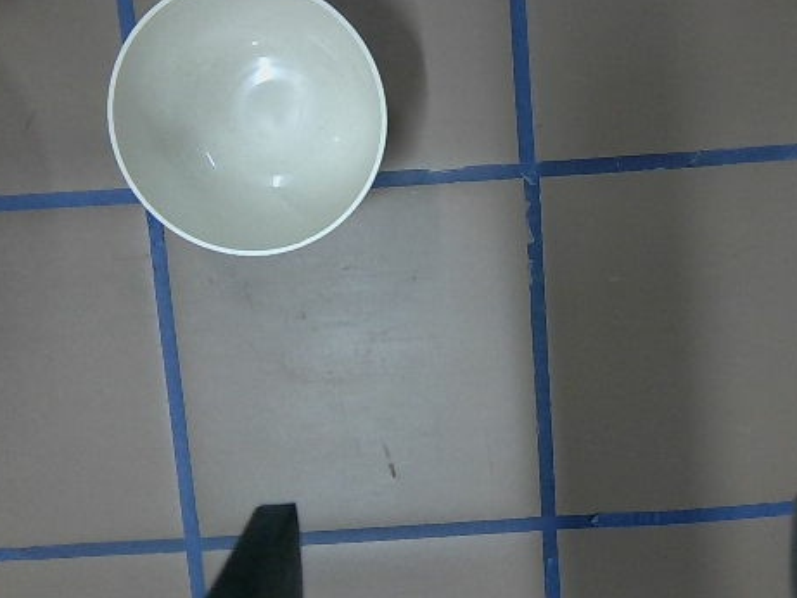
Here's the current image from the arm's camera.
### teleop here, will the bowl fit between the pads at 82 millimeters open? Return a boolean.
false

